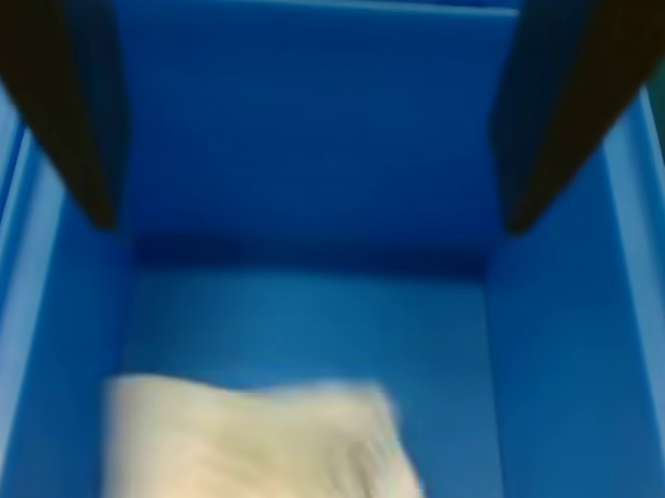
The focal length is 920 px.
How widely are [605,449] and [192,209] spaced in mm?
166

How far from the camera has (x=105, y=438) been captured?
285 millimetres

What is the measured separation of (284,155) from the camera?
312 millimetres

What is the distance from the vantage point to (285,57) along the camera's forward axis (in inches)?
10.91

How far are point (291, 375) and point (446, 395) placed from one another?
5.5cm

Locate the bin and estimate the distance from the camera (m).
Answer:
(303, 122), 0.299 m

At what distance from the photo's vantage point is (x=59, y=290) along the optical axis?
217 millimetres

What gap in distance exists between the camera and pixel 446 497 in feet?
1.012

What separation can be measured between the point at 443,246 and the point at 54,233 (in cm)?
17.8

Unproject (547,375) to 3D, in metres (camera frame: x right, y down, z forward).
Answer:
(0.063, 0.037, 0.278)

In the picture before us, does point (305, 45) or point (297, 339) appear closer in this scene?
point (305, 45)

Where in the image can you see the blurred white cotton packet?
(260, 482)

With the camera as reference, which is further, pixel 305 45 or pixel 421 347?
pixel 421 347

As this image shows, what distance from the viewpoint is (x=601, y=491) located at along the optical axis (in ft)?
0.773

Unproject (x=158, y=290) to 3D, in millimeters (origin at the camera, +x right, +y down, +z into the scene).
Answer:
(-64, 15, 338)

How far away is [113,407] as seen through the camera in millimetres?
290

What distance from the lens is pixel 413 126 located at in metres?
0.302

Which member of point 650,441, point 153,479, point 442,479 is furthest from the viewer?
point 442,479

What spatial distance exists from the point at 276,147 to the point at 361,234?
5.7 centimetres
